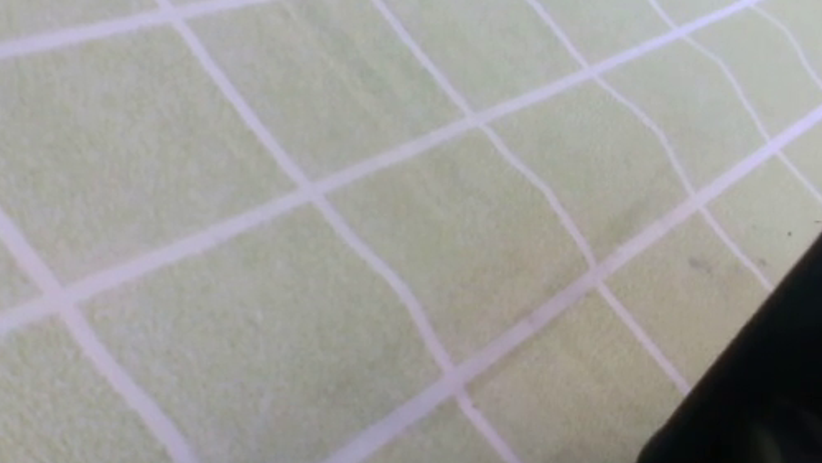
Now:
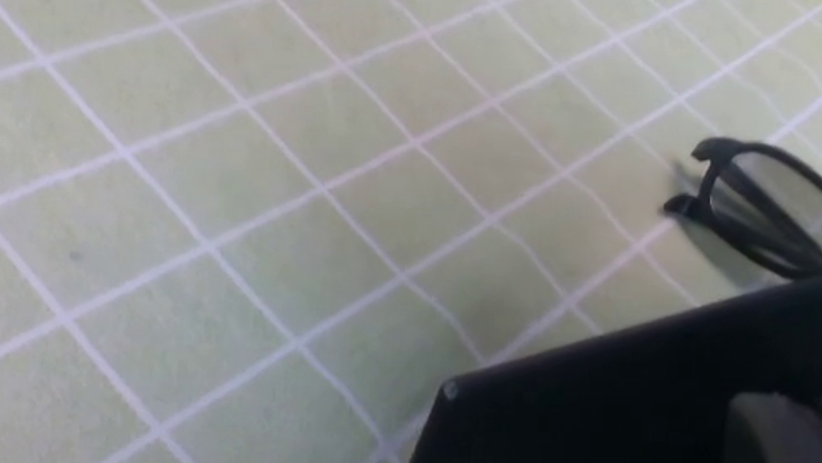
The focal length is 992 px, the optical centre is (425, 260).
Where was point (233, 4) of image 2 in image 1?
out of view
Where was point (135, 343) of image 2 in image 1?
[272, 69]
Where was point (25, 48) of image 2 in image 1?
out of view
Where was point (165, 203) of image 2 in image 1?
out of view
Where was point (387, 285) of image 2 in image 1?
[577, 74]
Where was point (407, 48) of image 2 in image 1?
out of view
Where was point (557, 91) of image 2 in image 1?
out of view
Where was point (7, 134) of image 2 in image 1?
out of view
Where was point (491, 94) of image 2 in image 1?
out of view
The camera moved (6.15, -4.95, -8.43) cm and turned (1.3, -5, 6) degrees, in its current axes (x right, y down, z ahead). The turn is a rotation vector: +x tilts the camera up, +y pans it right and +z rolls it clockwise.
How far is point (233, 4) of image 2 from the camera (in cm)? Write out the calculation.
Same point in image 1: out of view, so can't triangulate
Depth: about 35.8 cm
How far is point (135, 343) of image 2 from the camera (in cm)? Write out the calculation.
Same point in image 1: (272, 69)
Lens distortion: small
Without the rotation = (272, 69) rotated by (-1.3, 5, -6) degrees = (342, 106)
Disparity in y = 106 - 343 = -237 px
Pixels from centre = 106 - 260 = -154 px
Depth = (focal length * move down - pixels from centre * move ahead) / disparity = (992 * (-4.95) - (-154) * (-8.43)) / (-237) = (-4910.4 - 1298.22) / (-237) = -6208.62 / (-237) = 26.2 cm
